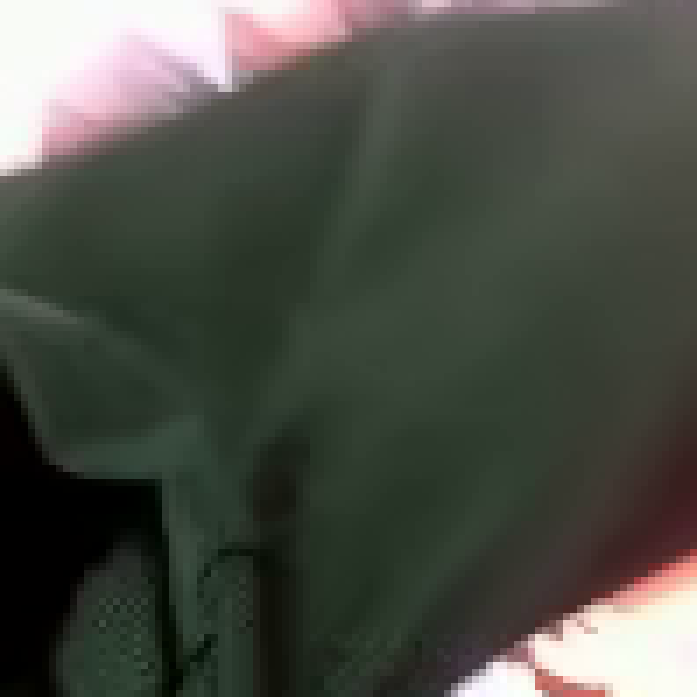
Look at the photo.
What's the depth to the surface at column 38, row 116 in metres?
0.332 metres from the camera.

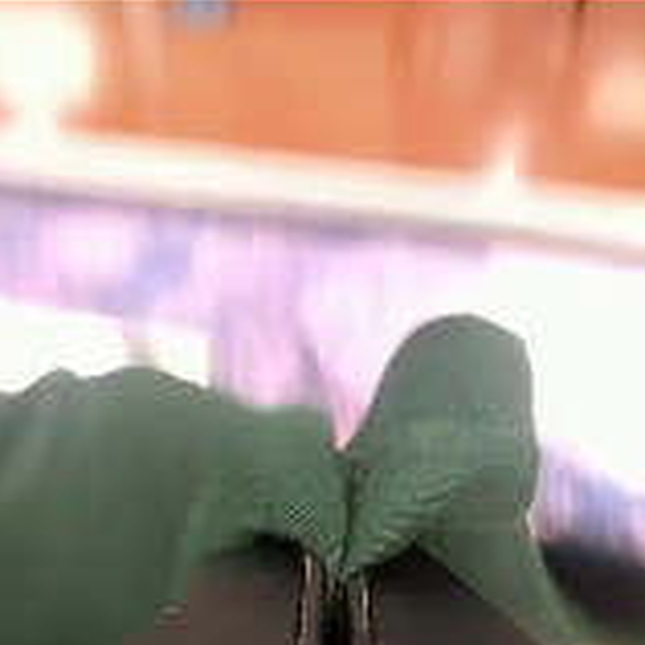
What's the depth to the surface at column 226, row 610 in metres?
0.114 metres from the camera.

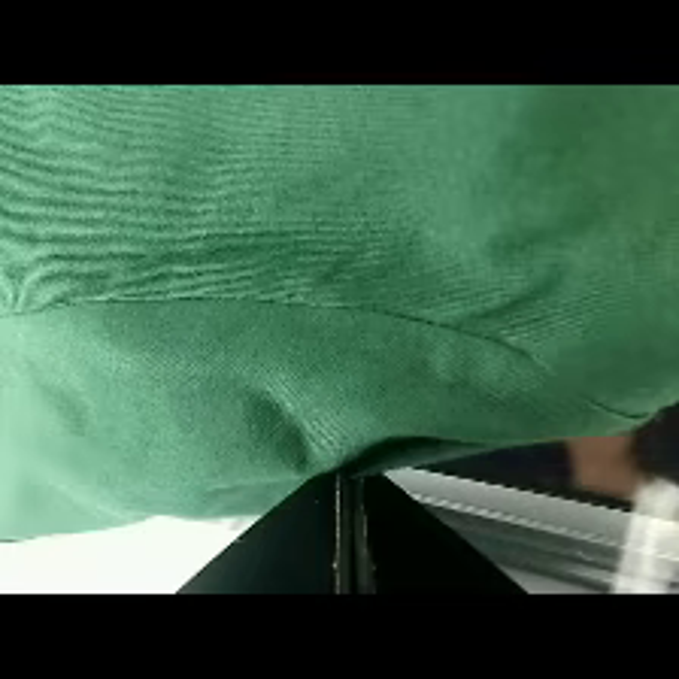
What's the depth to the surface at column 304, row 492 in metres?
0.144 metres from the camera.

